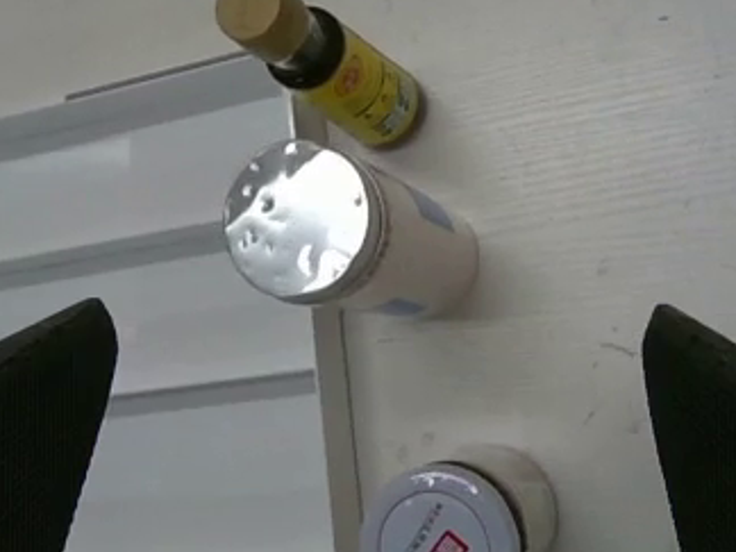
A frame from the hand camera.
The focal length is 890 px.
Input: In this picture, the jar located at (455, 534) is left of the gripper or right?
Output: right
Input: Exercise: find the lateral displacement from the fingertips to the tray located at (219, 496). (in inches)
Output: left: 3.8 inches
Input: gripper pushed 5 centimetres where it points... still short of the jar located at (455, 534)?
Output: no
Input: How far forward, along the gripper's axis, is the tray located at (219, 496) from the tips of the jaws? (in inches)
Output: about 3.9 inches
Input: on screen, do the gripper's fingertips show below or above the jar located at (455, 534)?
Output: above
